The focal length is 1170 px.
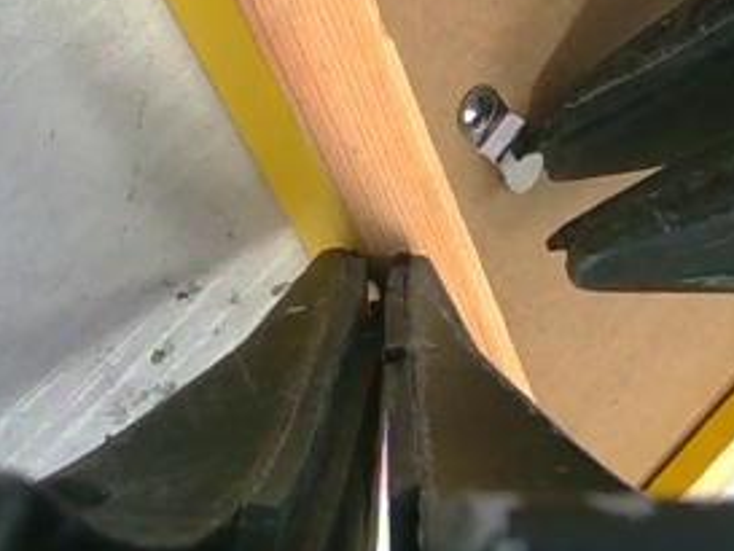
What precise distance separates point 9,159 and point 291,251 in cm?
4.6

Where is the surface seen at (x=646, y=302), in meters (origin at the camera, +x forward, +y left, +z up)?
(0.211, -0.051, -0.005)

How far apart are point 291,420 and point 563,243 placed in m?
0.076

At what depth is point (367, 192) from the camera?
139mm

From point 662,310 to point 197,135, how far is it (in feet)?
0.352

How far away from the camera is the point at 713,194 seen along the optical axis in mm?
141

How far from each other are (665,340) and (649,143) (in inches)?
2.86

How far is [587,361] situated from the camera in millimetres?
207

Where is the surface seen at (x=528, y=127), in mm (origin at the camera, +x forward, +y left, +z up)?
(166, -23, 21)

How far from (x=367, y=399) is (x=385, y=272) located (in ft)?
0.082

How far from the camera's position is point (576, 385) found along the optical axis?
0.688 ft

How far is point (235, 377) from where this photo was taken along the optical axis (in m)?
0.100

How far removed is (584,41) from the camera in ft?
0.545

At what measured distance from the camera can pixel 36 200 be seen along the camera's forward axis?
13.4cm

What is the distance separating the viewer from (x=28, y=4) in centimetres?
12.2

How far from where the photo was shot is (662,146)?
15.7 cm

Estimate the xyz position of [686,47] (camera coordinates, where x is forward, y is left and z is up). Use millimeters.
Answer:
(147, -41, 30)
